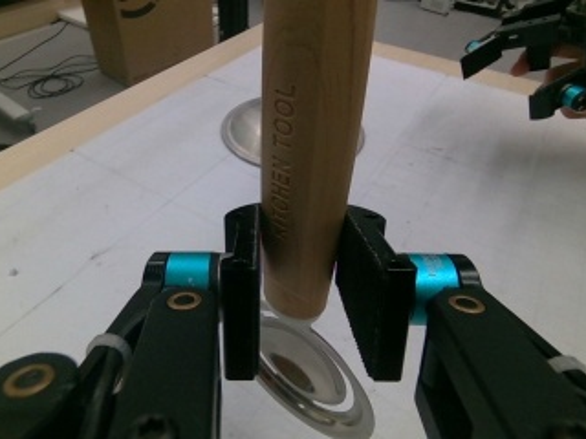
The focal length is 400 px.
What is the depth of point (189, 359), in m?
0.056
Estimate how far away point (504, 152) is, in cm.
40.4
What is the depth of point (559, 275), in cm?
29.0
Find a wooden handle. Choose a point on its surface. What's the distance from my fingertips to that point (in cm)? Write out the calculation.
Where the fingertips would meet: pixel (295, 245), depth ~ 11.4 cm
Wooden handle: pixel (317, 41), depth ~ 7.4 cm
Forward = object depth - fingertip depth = 7.4 - 11.4 = -4.0 cm
Right of the fingertips ~ 0.1 cm
Down from the fingertips ~ -4.1 cm
Total distance = sqrt(forward**2 + right**2 + down**2) = sqrt((-4.0)**2 + 0.1**2 + (-4.1)**2) = 5.7 cm
